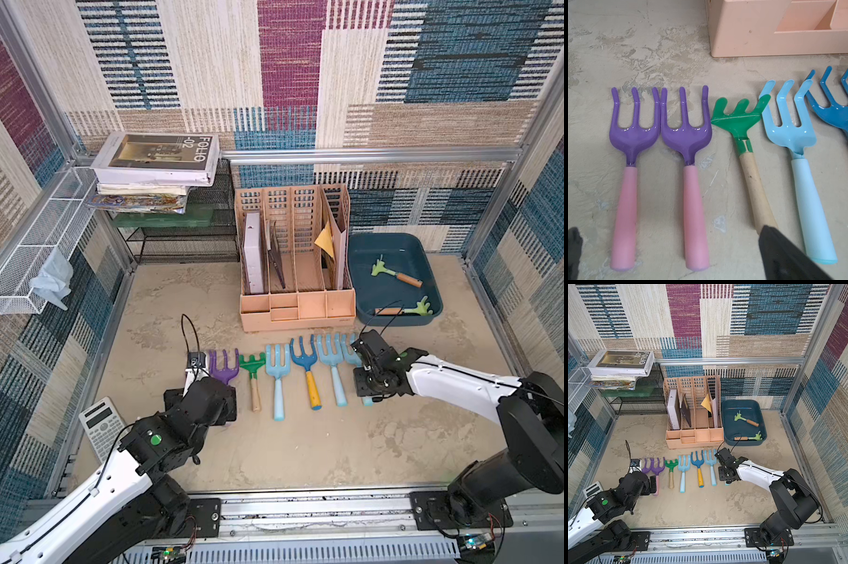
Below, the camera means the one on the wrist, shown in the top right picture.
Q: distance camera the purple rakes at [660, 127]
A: Depth: 25.6 centimetres.
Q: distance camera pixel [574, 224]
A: Depth: 20.0 centimetres.
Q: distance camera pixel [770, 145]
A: Depth: 27.2 centimetres.
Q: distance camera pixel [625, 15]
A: Depth: 32.9 centimetres.
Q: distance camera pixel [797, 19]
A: Depth: 29.5 centimetres.
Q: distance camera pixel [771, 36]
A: Depth: 28.3 centimetres.
